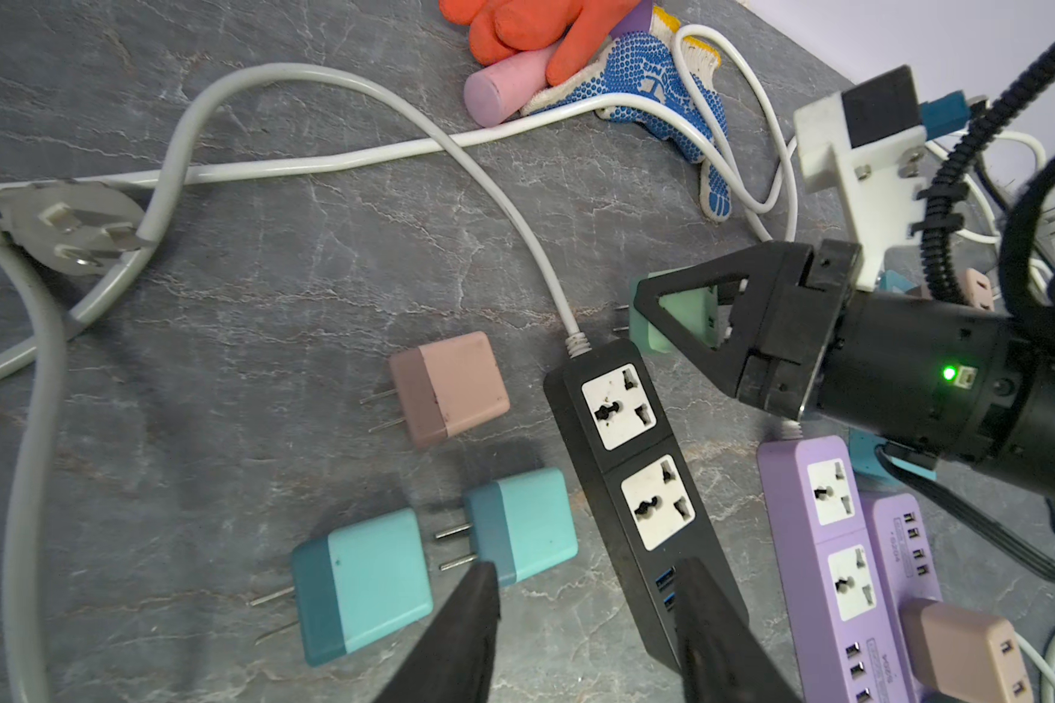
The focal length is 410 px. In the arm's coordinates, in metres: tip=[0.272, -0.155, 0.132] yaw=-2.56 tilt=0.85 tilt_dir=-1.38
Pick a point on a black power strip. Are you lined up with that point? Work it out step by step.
Black power strip: pixel (621, 444)
Going straight down, the gripper lands at: (488, 543)
Gap right in the image ≈ 0.064 m
Gap up in the image ≈ 0.041 m
Image right, in the arm's axes = (cos(yaw), sin(yaw)) = (cos(-2.56), sin(-2.56)) = (-0.836, -0.549)
Image up, in the arm's axes = (-sin(yaw), cos(yaw)) = (0.549, -0.836)
Move = gap right × image right + gap up × image up = 0.064 × (-0.836, -0.549) + 0.041 × (0.549, -0.836) = (-0.031, -0.069) m
New position = tip + move = (0.272, -0.155) + (-0.031, -0.069) = (0.241, -0.224) m
Length of the move = √((-0.031)² + (-0.069)²) = 0.076 m
Lined up (within 0.02 m)? 0.076 ≥ 0.02, so no
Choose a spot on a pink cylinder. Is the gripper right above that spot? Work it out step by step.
Pink cylinder: pixel (497, 88)
Going straight down, the gripper lands at: (488, 543)
Gap right in the image ≈ -0.011 m (as if seen from straight overhead; perspective puts the point's pixel right of the landing spot)
Gap up in the image ≈ 0.216 m
Image right, in the arm's axes = (cos(yaw), sin(yaw)) = (cos(-2.56), sin(-2.56)) = (-0.836, -0.549)
Image up, in the arm's axes = (-sin(yaw), cos(yaw)) = (0.549, -0.836)
Move = gap right × image right + gap up × image up = -0.011 × (-0.836, -0.549) + 0.216 × (0.549, -0.836) = (0.128, -0.175) m
New position = tip + move = (0.272, -0.155) + (0.128, -0.175) = (0.400, -0.330) m
Length of the move = √(0.128² + (-0.175)²) = 0.217 m
Lined up (within 0.02 m)? 0.217 ≥ 0.02, so no
